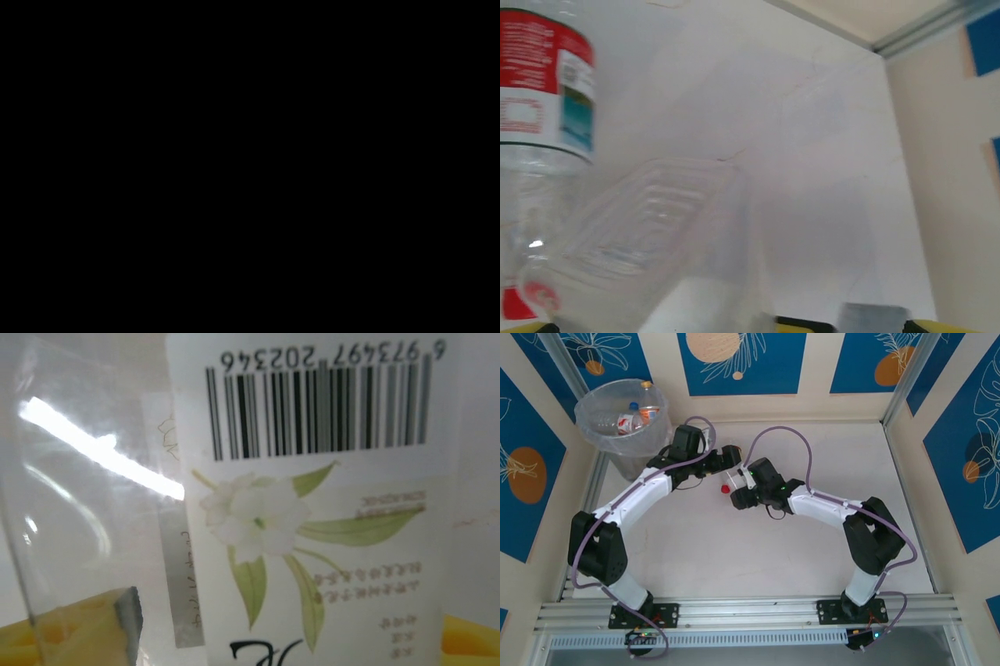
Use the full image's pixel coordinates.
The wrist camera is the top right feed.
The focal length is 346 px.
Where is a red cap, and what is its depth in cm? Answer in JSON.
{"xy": [516, 304], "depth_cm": 20.0}
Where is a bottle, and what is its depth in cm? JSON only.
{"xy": [528, 97], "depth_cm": 20.6}
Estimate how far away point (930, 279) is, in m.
0.665
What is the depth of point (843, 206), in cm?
49.3
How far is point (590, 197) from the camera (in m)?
0.274
